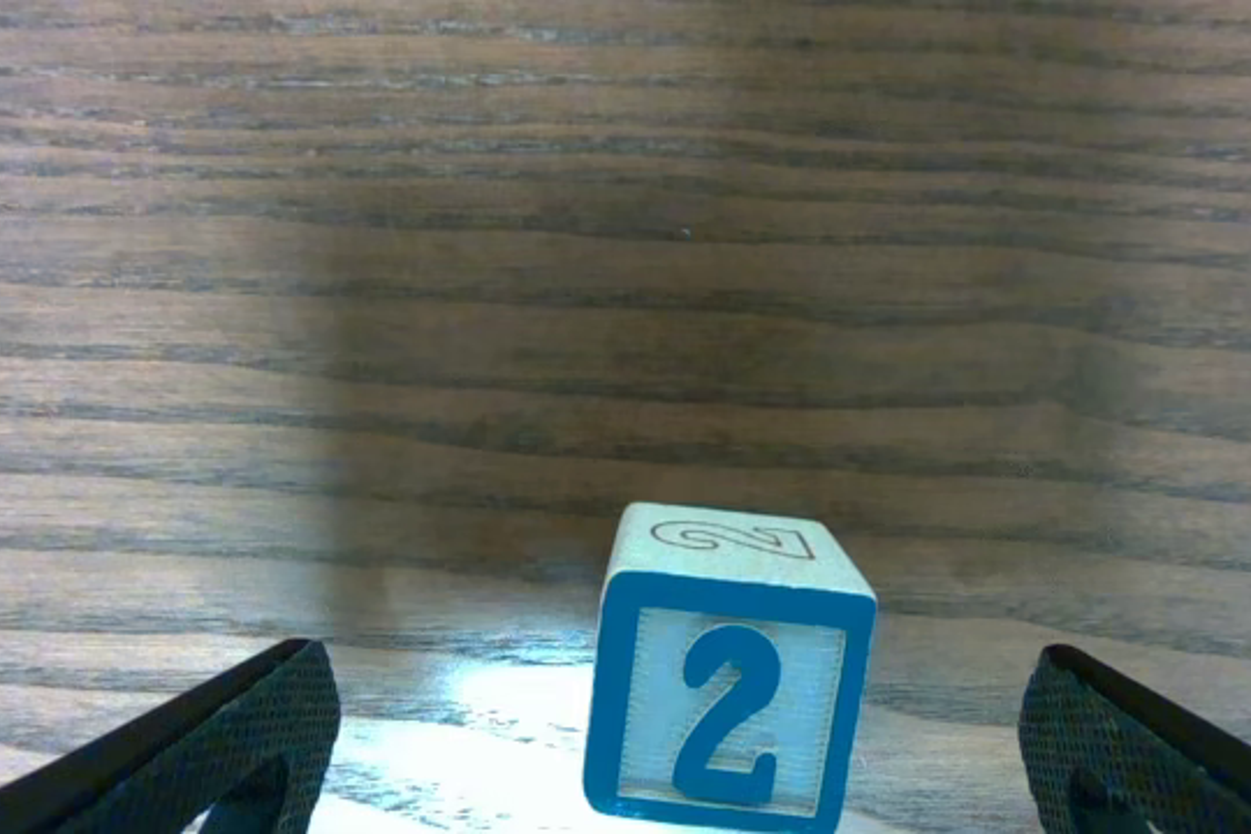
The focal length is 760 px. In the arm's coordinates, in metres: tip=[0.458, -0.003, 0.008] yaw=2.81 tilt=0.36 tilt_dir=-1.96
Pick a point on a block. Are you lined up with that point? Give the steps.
Block: at (737, 601)
Spot straight below the gripper: (665, 684)
Gap right in the image: about 0.007 m
Gap up in the image: about 0.016 m
Image right, in the arm's axes = (cos(yaw), sin(yaw)) = (cos(2.81), sin(2.81)) = (-0.946, 0.326)
Image up, in the arm's axes = (-sin(yaw), cos(yaw)) = (-0.326, -0.946)
Move = gap right * image right + gap up * image up = 0.007 * (-0.946, 0.326) + 0.016 * (-0.326, -0.946) = (-0.012, -0.013) m
New position = tip + move = (0.458, -0.003) + (-0.012, -0.013) = (0.446, -0.016) m
Distance to move = sqrt((-0.012)^2 + (-0.013)^2) = 0.018 m
Lined up (within 0.02 m)? 0.018 < 0.02, so yes
